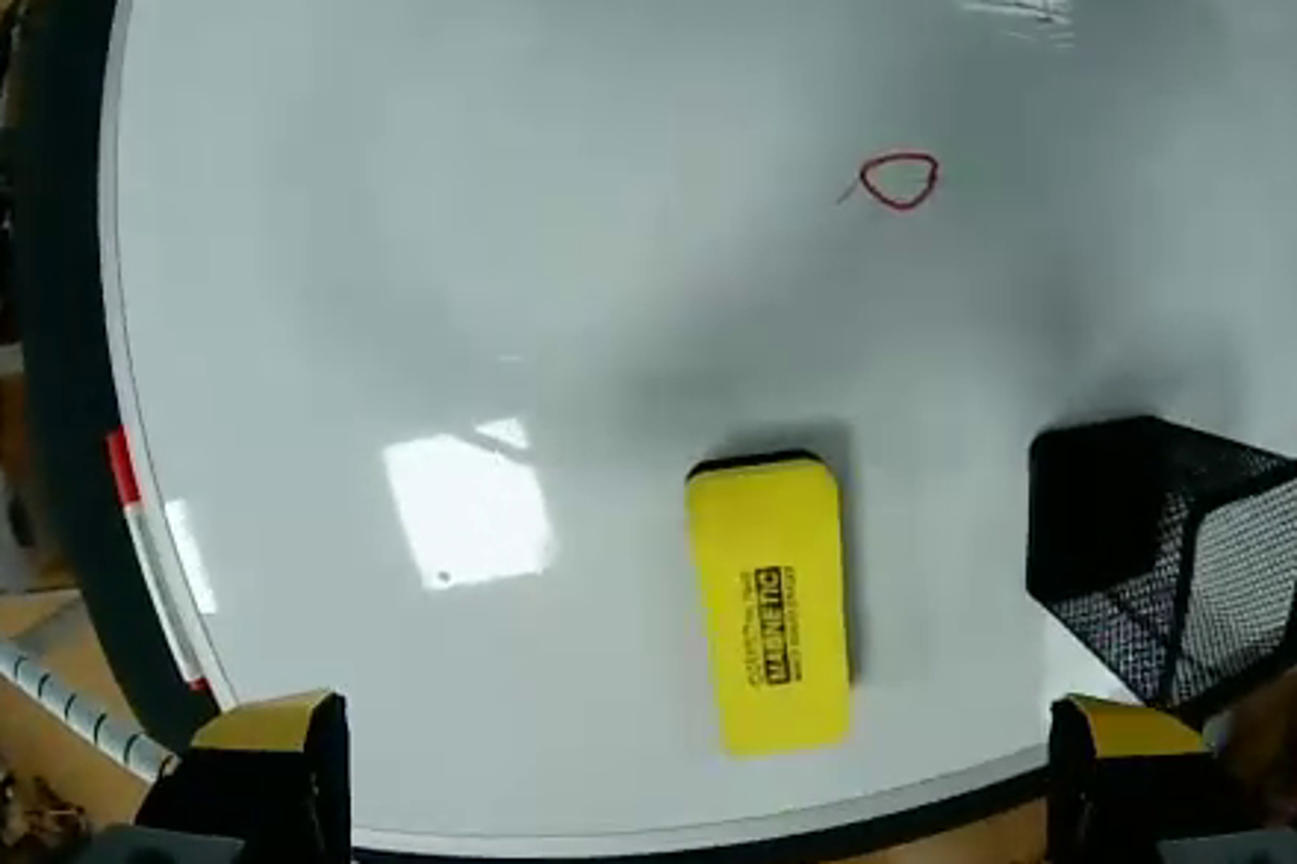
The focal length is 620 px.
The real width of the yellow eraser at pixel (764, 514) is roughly 4.7cm.
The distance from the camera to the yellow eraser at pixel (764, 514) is 19.5cm.
